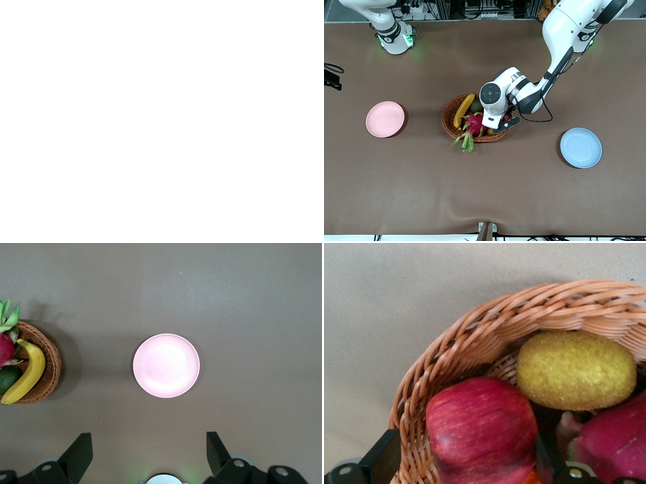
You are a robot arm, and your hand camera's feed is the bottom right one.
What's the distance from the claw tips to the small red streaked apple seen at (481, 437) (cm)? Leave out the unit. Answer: 3.4
